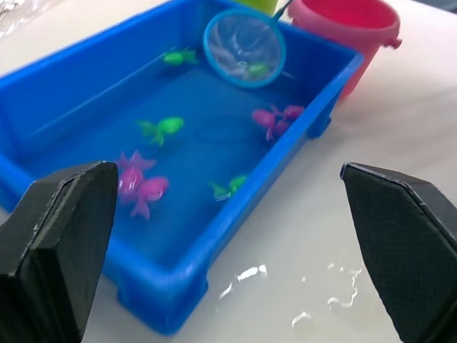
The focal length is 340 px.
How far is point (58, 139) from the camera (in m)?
0.274
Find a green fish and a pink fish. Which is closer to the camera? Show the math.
Green fish: pixel (169, 125), depth: about 29.4 cm
Pink fish: pixel (152, 188), depth: about 25.4 cm
Compare the depths: 25.4 < 29.4
Closer to the camera: pink fish
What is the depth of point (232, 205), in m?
0.192
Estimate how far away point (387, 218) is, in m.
0.076
